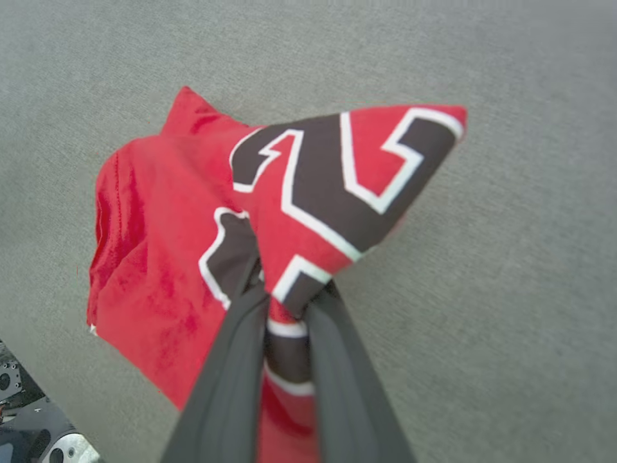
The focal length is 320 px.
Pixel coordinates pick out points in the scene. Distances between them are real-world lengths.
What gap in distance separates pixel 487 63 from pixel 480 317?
0.600ft

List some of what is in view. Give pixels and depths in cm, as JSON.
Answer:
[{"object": "printed cloth", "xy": [315, 193], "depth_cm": 8.1}]

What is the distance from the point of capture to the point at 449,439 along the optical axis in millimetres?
175

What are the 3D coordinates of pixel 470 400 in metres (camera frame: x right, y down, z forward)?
(0.088, 0.093, 0.178)

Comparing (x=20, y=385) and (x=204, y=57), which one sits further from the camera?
(x=20, y=385)

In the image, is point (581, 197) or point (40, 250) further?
point (40, 250)

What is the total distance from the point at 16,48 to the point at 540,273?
53.9 cm

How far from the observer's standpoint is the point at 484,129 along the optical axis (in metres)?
0.218

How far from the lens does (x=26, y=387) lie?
16.53 inches

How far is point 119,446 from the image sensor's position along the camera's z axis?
206mm

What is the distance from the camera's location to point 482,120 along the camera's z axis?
0.721 feet

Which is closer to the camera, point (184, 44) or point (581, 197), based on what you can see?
point (581, 197)

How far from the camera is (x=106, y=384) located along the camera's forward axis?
0.215m

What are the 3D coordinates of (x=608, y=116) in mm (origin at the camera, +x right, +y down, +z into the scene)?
(200, -77, 215)

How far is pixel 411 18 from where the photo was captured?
258 mm

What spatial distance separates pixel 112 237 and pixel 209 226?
0.357 feet

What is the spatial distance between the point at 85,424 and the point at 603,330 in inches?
13.37

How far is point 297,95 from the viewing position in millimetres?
242
